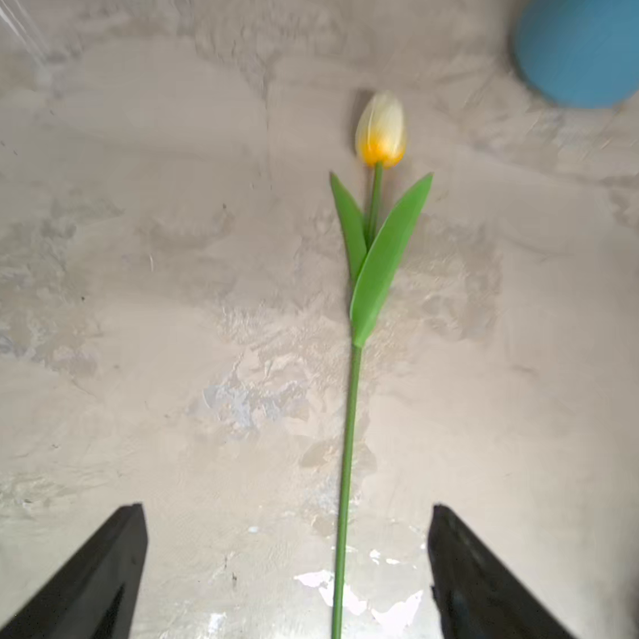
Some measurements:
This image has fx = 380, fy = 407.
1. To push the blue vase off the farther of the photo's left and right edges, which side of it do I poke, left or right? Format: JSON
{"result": "right"}
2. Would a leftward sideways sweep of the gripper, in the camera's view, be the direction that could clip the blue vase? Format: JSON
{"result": "no"}
